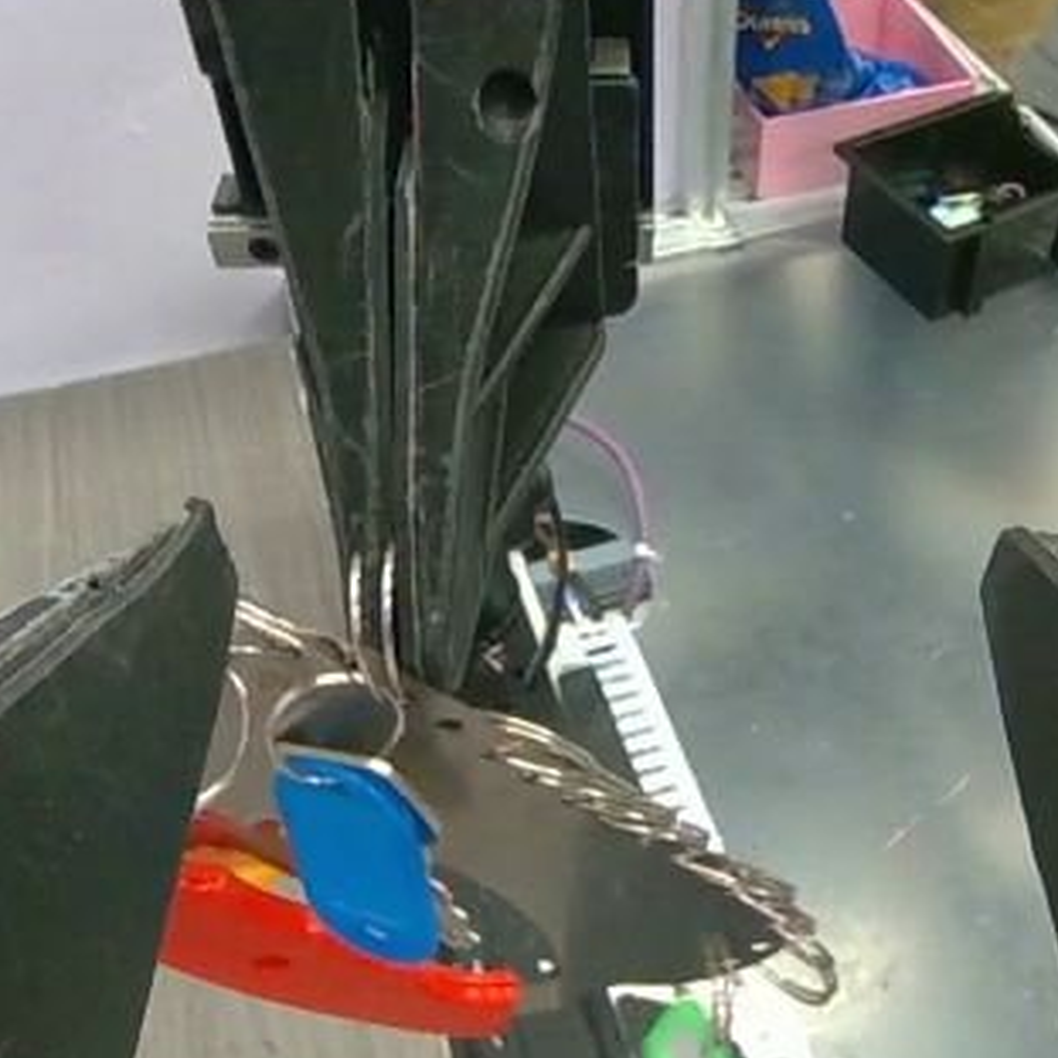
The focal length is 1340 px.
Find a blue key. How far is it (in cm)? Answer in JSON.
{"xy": [358, 831], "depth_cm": 18.5}
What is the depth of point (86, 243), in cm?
81.1
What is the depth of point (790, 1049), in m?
0.541
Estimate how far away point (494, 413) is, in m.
0.203
